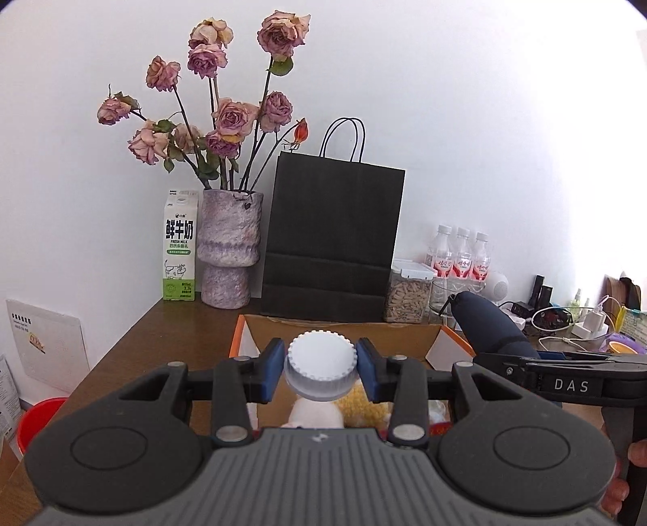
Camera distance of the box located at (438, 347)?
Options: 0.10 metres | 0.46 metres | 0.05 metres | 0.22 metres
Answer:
0.46 metres
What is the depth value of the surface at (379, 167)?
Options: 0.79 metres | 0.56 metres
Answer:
0.56 metres
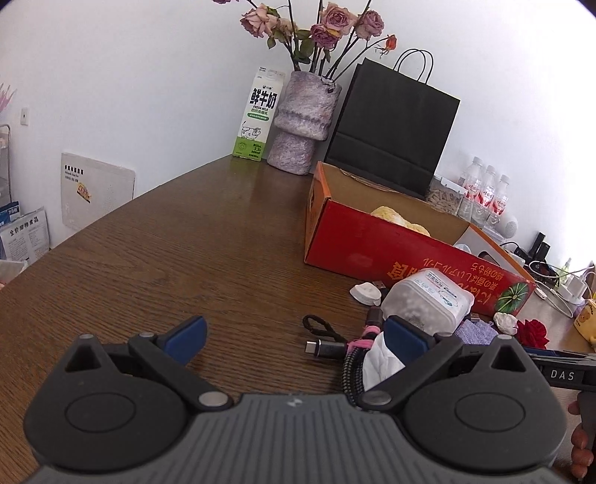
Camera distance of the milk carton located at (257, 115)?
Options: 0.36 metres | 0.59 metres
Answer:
0.59 metres
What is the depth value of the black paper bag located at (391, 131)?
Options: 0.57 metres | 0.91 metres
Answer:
0.57 metres
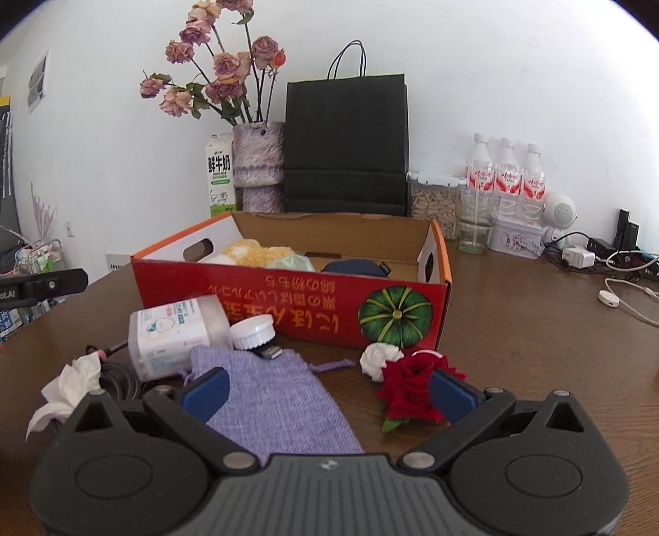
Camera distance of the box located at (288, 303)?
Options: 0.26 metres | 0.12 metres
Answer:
0.26 metres
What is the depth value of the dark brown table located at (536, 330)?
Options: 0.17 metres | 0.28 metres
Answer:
0.28 metres
